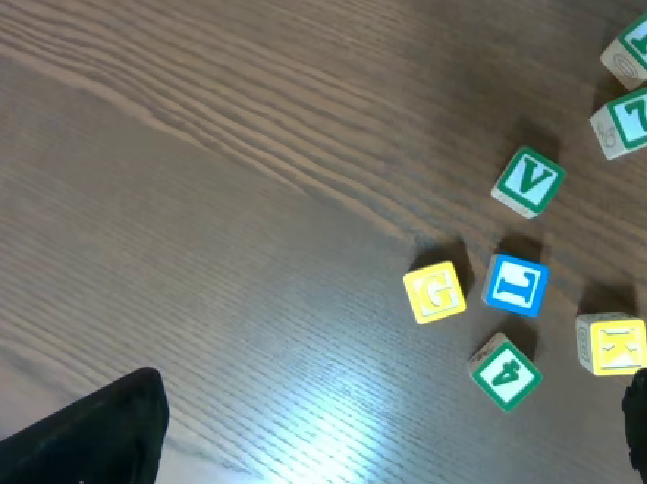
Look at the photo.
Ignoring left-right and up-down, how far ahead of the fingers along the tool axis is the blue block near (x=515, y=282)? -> Estimated 16.0 centimeters.
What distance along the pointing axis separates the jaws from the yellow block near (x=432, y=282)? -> About 16.4 centimeters.
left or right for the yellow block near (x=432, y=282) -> Hmm, right.
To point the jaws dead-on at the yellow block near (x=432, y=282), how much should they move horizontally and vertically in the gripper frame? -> Move the gripper 2.4 centimeters right and 7.7 centimeters down.
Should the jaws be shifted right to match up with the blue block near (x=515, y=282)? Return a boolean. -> true
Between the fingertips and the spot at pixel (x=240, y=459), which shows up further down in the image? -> The spot at pixel (x=240, y=459) is further down in the image.
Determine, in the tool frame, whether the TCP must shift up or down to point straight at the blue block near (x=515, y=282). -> In the tool frame, pointing straight at the blue block near (x=515, y=282) requires the gripper to move down.
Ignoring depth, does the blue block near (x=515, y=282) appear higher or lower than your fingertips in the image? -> In the image, the blue block near (x=515, y=282) appears higher than the fingertips.
